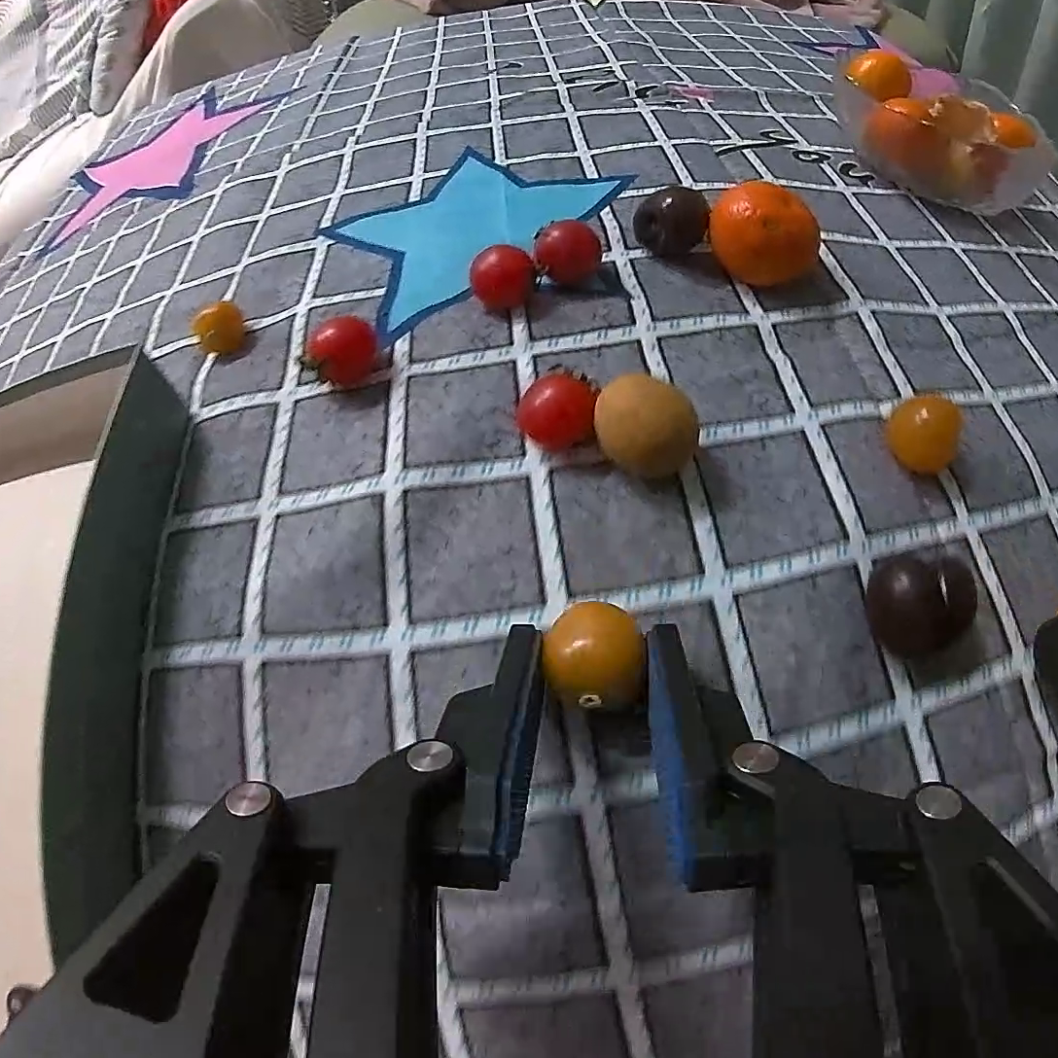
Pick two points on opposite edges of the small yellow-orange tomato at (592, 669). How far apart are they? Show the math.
True span ≈ 2.2 cm
Opposite edges: (591, 710), (596, 601)
Span in the image = √((596 - 591)² + (710 - 601)²) = 109 px
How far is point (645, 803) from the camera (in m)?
0.115
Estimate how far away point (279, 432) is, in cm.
16.6
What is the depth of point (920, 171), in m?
0.223
